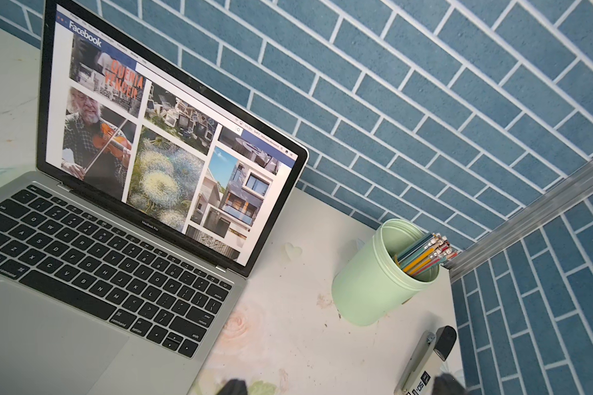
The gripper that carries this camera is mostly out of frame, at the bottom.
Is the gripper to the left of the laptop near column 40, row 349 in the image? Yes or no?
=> No
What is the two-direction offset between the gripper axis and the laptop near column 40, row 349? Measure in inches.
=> Left: 11.8 inches, down: 5.2 inches
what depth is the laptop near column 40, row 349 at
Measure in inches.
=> 10.8 inches
